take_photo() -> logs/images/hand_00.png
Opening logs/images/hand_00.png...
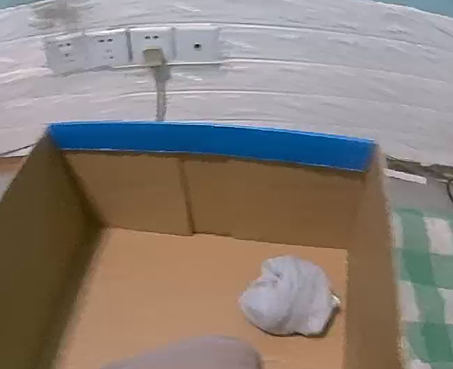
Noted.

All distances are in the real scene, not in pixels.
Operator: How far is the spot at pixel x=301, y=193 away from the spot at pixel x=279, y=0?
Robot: 22.3 in
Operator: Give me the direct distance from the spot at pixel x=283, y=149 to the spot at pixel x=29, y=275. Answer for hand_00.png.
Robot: 7.4 in
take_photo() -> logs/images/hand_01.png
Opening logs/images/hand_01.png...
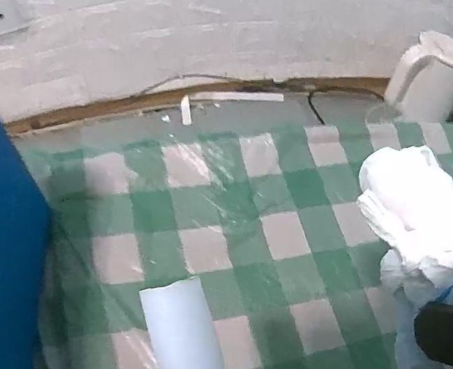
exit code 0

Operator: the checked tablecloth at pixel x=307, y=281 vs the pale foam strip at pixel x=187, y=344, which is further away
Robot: the checked tablecloth
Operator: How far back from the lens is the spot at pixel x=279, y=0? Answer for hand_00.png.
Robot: 29.1 in
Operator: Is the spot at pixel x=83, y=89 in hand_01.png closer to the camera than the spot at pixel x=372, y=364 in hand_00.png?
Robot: nope
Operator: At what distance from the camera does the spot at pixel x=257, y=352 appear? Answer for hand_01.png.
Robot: 9.7 in
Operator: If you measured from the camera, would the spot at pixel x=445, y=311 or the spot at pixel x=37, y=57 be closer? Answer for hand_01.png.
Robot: the spot at pixel x=445, y=311
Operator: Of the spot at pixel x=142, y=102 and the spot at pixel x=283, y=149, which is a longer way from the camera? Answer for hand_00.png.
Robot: the spot at pixel x=142, y=102
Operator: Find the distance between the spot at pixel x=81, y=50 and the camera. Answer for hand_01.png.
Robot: 30.9 in
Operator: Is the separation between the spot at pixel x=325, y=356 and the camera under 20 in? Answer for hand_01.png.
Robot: yep
